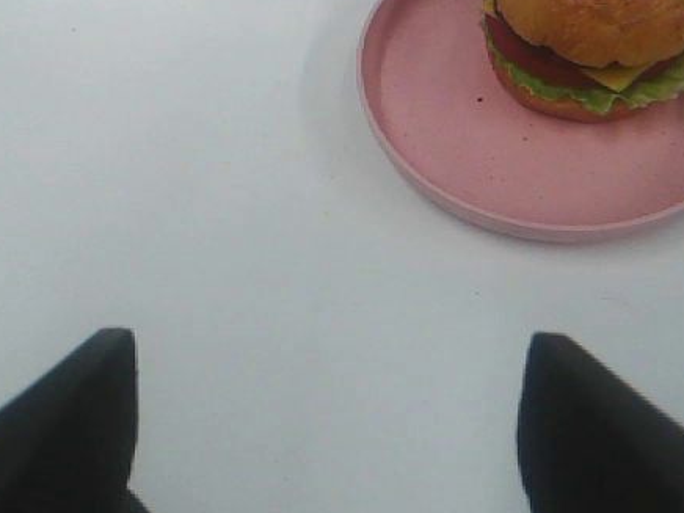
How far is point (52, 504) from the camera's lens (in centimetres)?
8.5

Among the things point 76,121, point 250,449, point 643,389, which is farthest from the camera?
point 76,121

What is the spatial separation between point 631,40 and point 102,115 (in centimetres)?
28.5

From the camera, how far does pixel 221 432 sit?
352 millimetres

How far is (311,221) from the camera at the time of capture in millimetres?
394

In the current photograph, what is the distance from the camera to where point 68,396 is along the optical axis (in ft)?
0.323

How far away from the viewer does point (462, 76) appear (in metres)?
0.412

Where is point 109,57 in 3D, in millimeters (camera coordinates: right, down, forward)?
(-141, -121, 467)

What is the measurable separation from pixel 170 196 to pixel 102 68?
11.0 centimetres

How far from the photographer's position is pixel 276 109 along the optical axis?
431mm

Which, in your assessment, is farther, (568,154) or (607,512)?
(568,154)

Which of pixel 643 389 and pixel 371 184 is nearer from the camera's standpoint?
pixel 643 389

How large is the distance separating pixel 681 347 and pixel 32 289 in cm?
30.5

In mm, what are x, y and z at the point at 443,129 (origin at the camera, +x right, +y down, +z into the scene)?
(52, -65, 399)

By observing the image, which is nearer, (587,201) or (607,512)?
(607,512)

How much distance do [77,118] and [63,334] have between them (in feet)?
0.438

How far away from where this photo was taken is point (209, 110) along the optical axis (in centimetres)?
43.7

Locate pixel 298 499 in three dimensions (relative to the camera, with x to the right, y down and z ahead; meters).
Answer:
(-0.018, 0.099, 0.335)

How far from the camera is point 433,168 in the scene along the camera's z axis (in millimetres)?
388

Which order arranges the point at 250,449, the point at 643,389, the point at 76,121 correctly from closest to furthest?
1. the point at 643,389
2. the point at 250,449
3. the point at 76,121

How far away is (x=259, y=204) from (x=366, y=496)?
0.152m

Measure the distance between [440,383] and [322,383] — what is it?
52 mm

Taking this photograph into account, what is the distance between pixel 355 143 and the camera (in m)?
0.412
